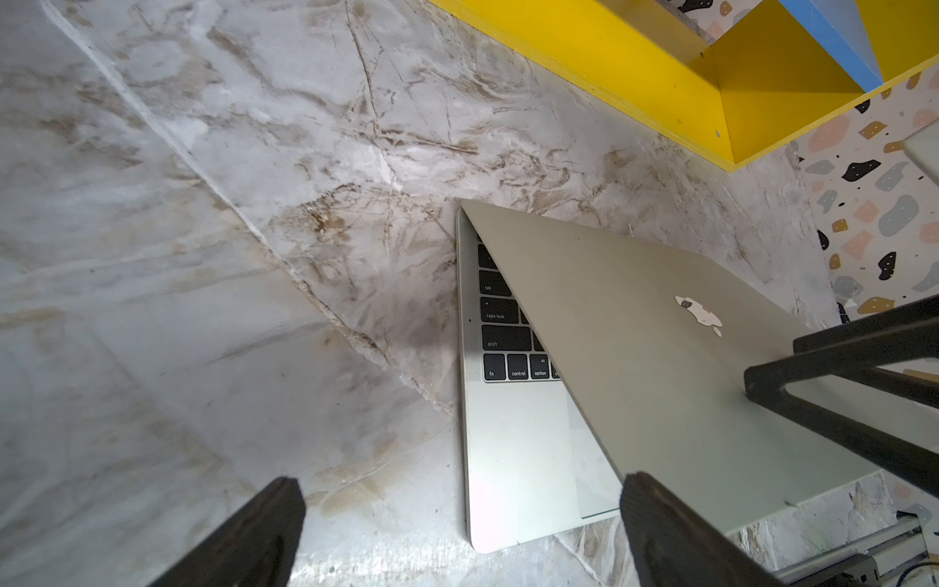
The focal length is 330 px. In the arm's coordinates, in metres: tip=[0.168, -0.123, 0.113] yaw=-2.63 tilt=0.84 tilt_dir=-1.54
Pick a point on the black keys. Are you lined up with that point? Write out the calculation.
Black keys: pixel (500, 333)
Spot straight below the gripper: (380, 447)
Error right in the image ≈ 0.078 m
Error up in the image ≈ 0.064 m
Image right, in the arm's axes = (cos(yaw), sin(yaw)) = (cos(-2.63), sin(-2.63)) = (-0.872, -0.490)
Image up, in the arm's axes = (-sin(yaw), cos(yaw)) = (0.490, -0.872)
Move = error right · image right + error up · image up = 0.078 · (-0.872, -0.490) + 0.064 · (0.490, -0.872) = (-0.037, -0.094) m
Goal = tip + move = (0.168, -0.123) + (-0.037, -0.094) = (0.131, -0.217) m
Length of the move = √((-0.037)² + (-0.094)²) = 0.101 m
Lined up (within 0.02 m)? 0.101 ≥ 0.02, so no
